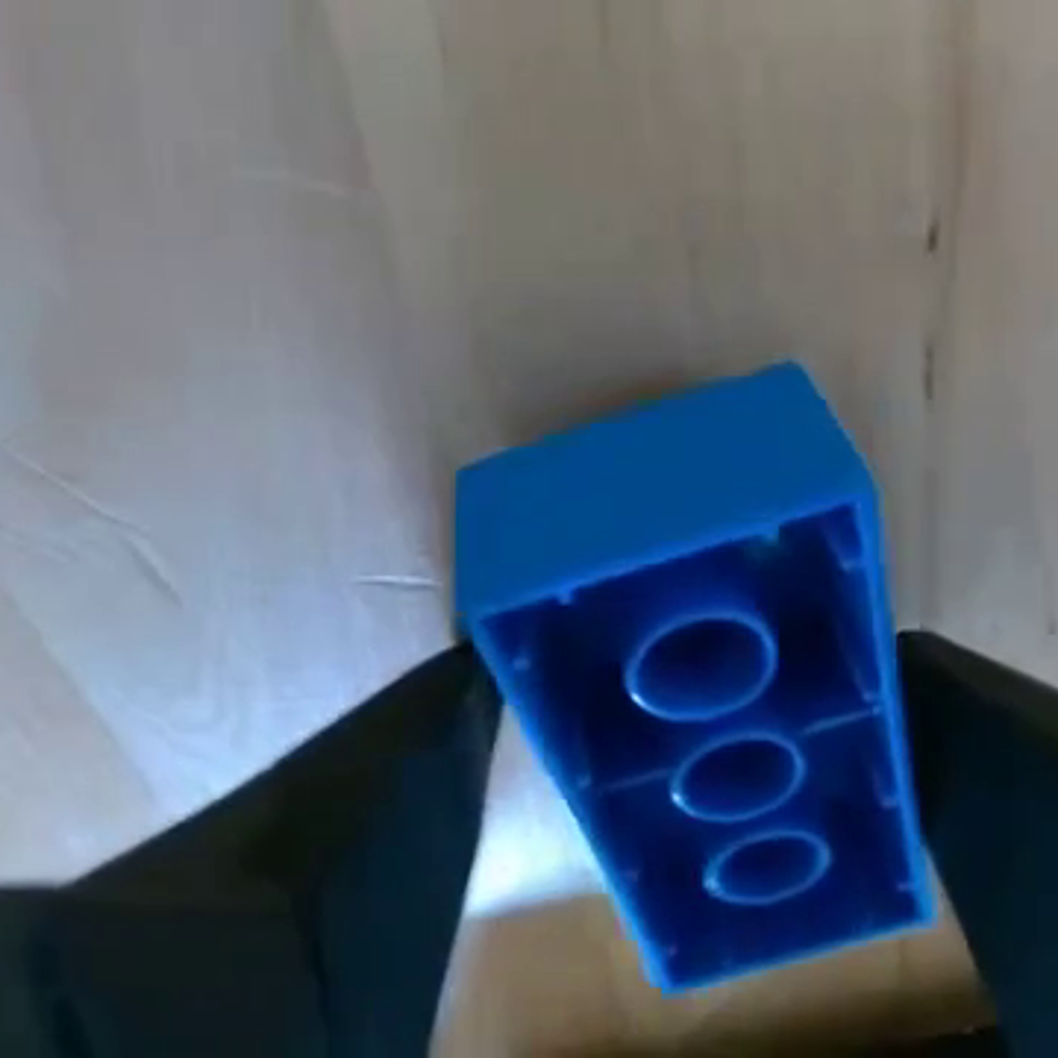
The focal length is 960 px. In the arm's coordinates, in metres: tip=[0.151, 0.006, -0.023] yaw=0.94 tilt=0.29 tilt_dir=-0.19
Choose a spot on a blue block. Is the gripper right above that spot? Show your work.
Blue block: at (695, 715)
Where the gripper would land: (685, 691)
Offset right in the picture ≈ -0.004 m
Offset up in the picture ≈ 0.016 m (as if seen from straight overhead; perspective puts the point's pixel below the landing spot)
Picture right, in the arm's axes = (cos(yaw), sin(yaw)) = (cos(0.94), sin(0.94)) = (0.590, 0.808)
Picture up, in the arm's axes = (-sin(yaw), cos(yaw)) = (-0.808, 0.590)
Move = offset right * picture right + offset up * picture up = -0.004 * (0.590, 0.808) + 0.016 * (-0.808, 0.590) = (-0.015, 0.006) m
Target = tip + move = (0.151, 0.006) + (-0.015, 0.006) = (0.136, 0.012) m
Distance to move = sqrt((-0.015)^2 + 0.006^2) = 0.016 m
Lined up (within 0.02 m)? 0.016 < 0.02, so yes
